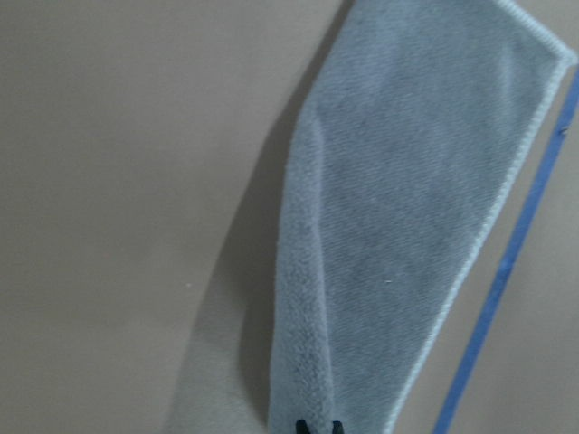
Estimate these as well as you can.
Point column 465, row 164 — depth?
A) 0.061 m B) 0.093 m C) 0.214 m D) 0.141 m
C)
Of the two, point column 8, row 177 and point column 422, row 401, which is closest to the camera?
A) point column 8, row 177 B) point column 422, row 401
A)
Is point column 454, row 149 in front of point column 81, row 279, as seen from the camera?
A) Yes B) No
B)
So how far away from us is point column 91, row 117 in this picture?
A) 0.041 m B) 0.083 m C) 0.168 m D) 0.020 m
C)
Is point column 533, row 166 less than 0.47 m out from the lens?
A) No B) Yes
B)
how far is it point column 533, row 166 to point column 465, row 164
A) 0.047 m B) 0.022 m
A)
